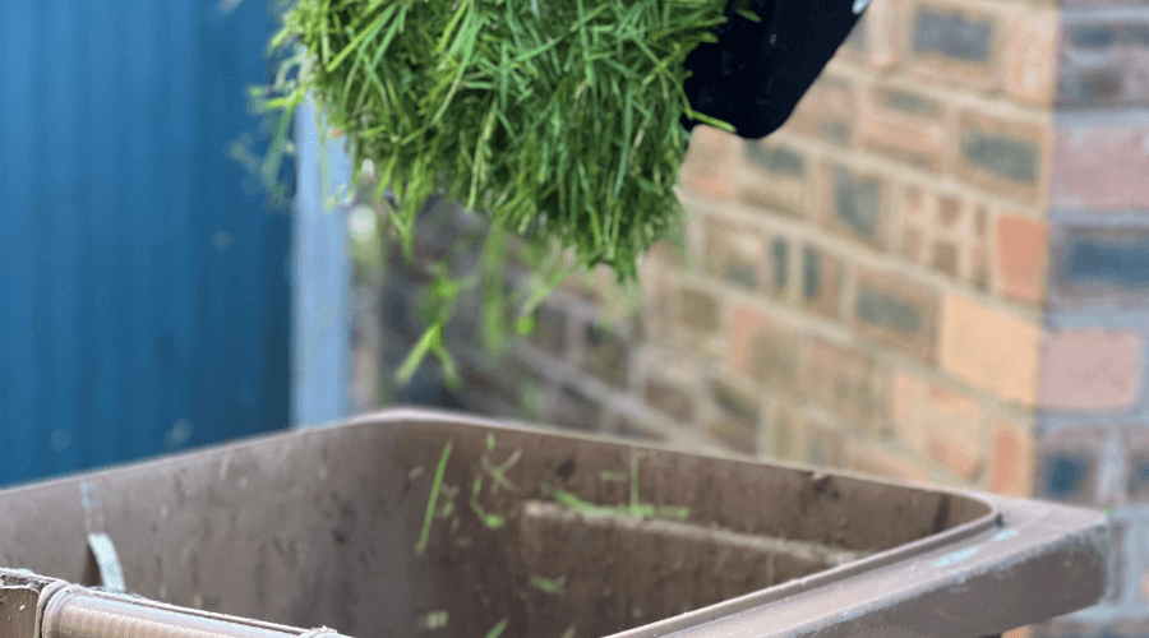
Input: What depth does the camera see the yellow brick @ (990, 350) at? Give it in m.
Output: around 2.46 meters
